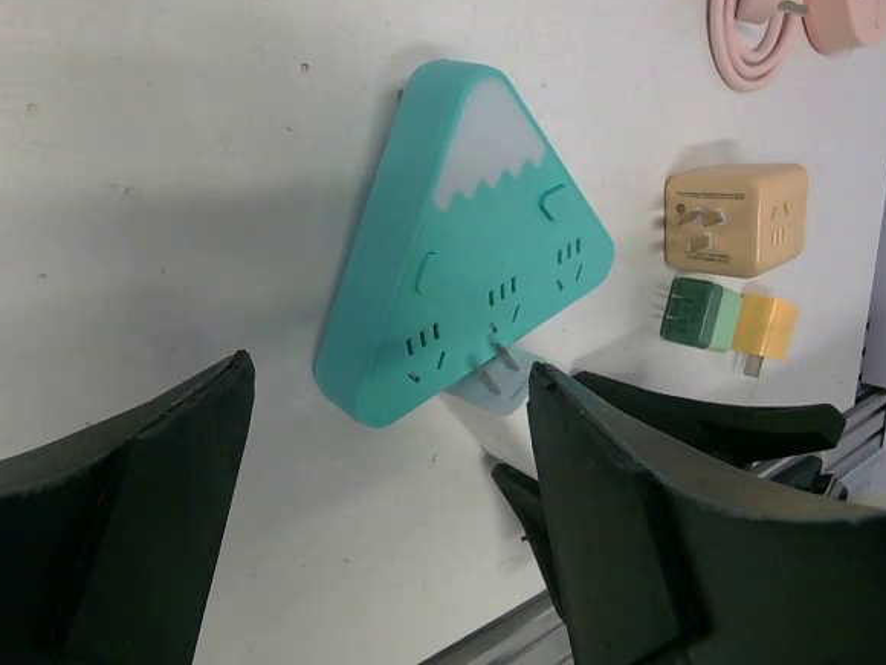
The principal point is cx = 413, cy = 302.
How is the beige cube plug positioned relative to the camera? Give its x, y, z in mm, where the axes are x right, y forward, z up.
=> (175, 321, 46)
Estimate where the teal power strip is relative to the camera in 3D, returning x, y, z in mm with axes x right, y forward, z up.
=> (26, 224, 23)
